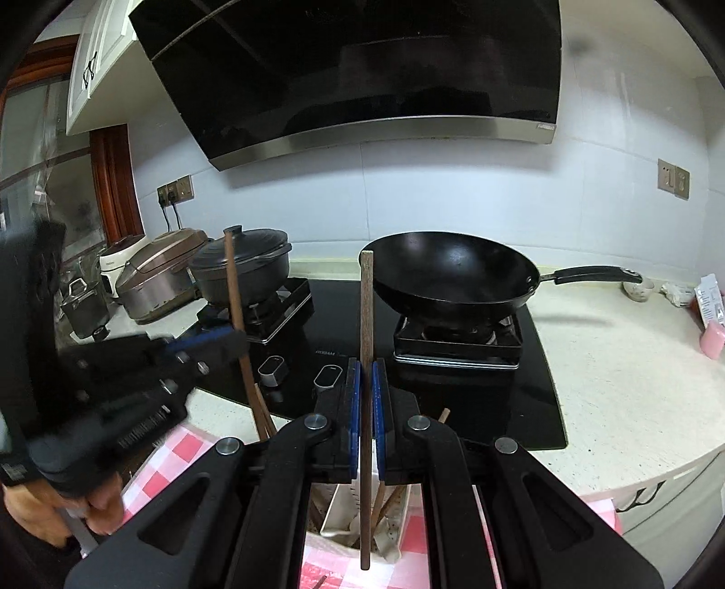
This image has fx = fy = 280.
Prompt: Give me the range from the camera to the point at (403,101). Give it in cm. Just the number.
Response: 46.1

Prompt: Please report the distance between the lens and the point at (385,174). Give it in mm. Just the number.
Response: 676

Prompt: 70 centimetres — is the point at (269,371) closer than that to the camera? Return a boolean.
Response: true

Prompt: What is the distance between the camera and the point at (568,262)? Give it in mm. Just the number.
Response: 625

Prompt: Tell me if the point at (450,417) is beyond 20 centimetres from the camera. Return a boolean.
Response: true

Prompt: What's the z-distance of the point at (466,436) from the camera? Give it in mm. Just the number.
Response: 309

